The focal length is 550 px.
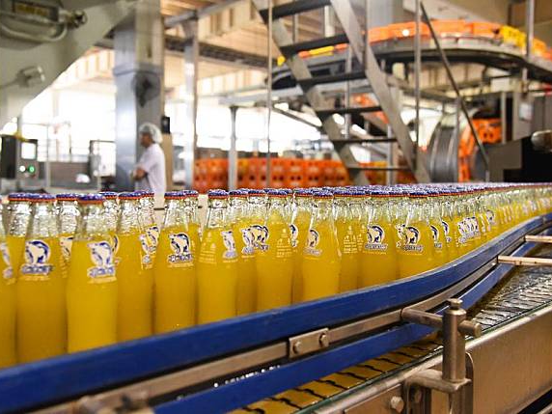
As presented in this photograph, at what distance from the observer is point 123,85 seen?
548 cm

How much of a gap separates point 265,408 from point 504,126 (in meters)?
6.30

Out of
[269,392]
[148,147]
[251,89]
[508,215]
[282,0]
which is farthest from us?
[251,89]

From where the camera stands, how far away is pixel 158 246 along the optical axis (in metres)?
1.06

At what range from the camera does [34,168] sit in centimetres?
663

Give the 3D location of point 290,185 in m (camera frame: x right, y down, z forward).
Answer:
(0.17, -0.24, 6.38)

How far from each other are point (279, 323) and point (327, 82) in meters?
3.95

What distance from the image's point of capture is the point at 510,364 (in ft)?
4.74

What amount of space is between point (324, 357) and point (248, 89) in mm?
10549

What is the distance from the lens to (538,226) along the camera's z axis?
2.64 m

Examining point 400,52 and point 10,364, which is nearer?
point 10,364

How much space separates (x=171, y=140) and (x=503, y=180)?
3270 millimetres

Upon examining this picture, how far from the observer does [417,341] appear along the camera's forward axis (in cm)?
131

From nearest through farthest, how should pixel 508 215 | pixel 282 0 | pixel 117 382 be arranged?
1. pixel 117 382
2. pixel 508 215
3. pixel 282 0

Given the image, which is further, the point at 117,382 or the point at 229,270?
the point at 229,270

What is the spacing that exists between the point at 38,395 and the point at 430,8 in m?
9.79

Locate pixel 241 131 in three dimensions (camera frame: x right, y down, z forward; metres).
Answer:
(-1.30, -2.84, 20.95)

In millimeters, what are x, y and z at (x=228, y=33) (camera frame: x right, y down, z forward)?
(-800, -2905, 9271)

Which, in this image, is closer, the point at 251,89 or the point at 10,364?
the point at 10,364

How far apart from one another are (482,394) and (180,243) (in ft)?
2.62

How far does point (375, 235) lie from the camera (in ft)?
4.25

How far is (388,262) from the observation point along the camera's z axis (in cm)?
130

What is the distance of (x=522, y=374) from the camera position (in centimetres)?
152
